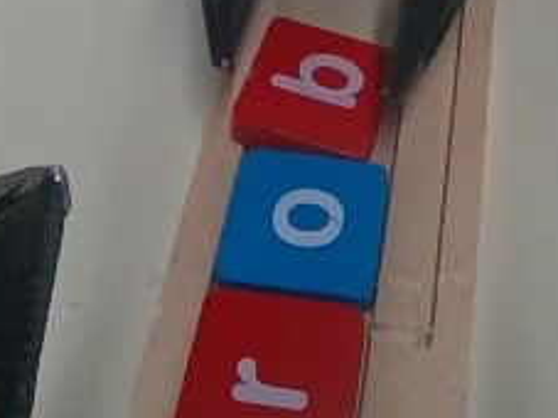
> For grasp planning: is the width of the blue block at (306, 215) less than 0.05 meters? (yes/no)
yes
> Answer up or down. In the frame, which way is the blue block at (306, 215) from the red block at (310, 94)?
down
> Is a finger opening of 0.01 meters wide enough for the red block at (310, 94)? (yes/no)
no
